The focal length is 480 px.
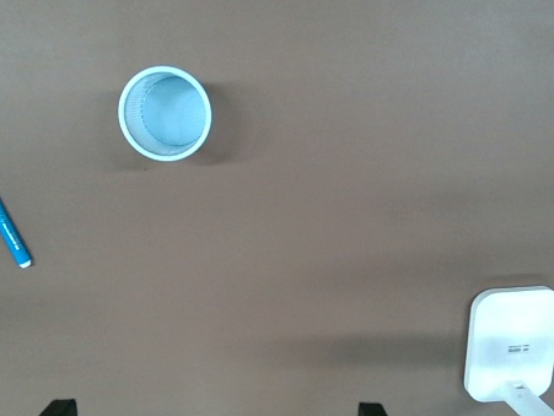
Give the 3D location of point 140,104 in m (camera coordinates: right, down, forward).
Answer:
(-0.154, -0.116, 0.537)

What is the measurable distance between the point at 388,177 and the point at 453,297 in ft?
0.630

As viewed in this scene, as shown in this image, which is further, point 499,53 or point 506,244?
point 506,244

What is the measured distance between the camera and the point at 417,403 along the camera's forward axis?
26.57 inches

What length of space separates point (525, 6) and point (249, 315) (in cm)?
49.2

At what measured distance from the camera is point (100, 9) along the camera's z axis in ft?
1.733

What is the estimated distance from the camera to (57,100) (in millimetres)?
545

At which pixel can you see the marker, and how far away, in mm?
(0, 219), 562 mm

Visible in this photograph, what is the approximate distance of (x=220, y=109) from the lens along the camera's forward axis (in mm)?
563

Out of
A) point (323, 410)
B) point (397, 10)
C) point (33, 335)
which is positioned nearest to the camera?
point (397, 10)

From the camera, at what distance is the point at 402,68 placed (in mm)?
569

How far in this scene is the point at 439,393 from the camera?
67.4cm

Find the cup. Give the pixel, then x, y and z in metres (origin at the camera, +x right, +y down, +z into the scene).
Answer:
[166,113], at (-0.129, -0.109, 0.554)

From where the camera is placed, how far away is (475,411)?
0.686 metres

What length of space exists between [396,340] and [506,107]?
0.328 meters

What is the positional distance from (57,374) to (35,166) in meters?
0.286

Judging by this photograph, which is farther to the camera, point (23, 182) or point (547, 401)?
point (547, 401)

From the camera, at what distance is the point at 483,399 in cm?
66.0

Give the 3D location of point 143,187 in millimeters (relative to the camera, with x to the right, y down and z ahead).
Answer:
(-164, -25, 575)
